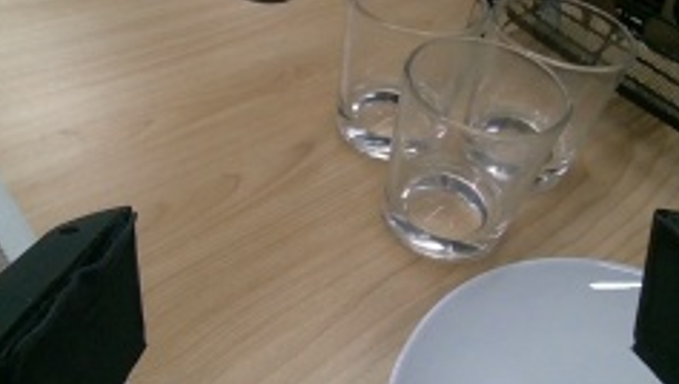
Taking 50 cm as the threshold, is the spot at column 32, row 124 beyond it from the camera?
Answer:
no
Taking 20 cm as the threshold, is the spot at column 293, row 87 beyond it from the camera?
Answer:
yes
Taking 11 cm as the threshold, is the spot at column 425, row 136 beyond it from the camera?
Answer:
yes
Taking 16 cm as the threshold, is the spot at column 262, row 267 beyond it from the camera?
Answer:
yes
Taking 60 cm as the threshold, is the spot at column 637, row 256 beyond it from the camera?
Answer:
no
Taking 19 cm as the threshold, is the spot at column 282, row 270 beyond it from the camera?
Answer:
yes
